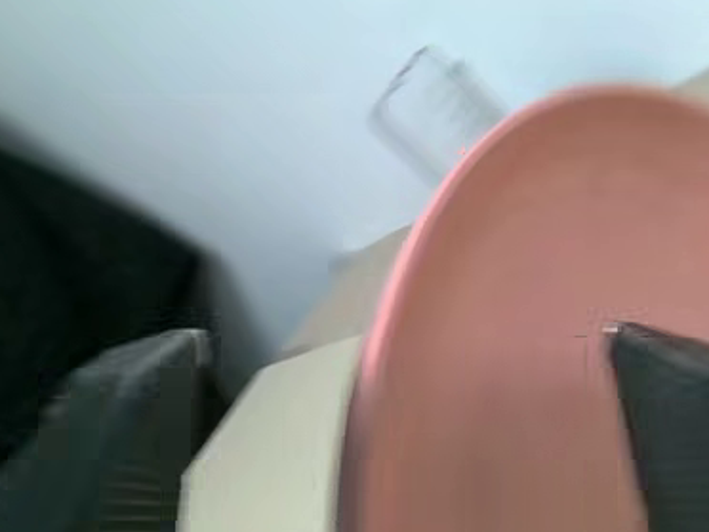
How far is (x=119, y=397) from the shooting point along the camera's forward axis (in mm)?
76

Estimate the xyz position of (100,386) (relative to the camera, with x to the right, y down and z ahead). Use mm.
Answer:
(-27, 13, 79)

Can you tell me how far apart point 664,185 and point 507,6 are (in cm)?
53.3

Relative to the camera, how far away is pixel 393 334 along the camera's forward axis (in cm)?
10.5

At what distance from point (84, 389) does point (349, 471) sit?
36 millimetres

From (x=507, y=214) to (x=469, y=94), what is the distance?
61.5cm

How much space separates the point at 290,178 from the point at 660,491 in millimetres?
861

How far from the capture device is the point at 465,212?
4.86 inches

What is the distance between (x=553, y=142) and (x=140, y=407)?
0.098m

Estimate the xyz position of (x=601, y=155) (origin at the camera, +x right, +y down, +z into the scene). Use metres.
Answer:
(0.049, -0.022, 0.153)

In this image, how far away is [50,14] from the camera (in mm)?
915

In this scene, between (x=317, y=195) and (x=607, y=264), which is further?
(x=317, y=195)

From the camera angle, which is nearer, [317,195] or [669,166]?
[669,166]

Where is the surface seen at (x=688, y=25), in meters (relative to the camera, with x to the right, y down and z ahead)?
(0.255, -0.183, 0.591)

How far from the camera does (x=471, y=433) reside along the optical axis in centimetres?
10.1

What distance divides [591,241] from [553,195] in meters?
0.013

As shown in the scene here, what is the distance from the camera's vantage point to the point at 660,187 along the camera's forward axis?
163mm

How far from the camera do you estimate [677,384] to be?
8.4 cm

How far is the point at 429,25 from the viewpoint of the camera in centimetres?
70.4

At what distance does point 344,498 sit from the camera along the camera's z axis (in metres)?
0.096
